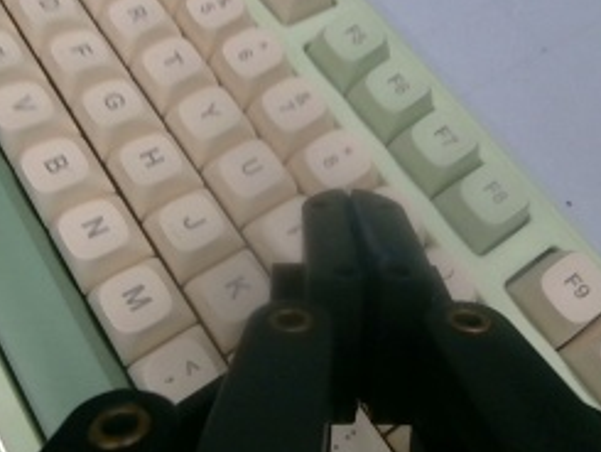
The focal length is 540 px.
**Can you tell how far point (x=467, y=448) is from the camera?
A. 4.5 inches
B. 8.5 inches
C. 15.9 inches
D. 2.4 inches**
D. 2.4 inches

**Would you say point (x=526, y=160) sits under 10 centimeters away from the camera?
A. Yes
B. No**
B. No

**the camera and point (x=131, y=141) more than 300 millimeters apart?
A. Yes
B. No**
B. No

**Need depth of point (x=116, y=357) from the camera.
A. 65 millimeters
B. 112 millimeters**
B. 112 millimeters

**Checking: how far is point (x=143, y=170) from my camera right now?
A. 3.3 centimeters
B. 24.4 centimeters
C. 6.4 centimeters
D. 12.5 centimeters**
D. 12.5 centimeters

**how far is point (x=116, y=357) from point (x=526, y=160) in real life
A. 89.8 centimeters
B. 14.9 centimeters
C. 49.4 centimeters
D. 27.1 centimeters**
B. 14.9 centimeters

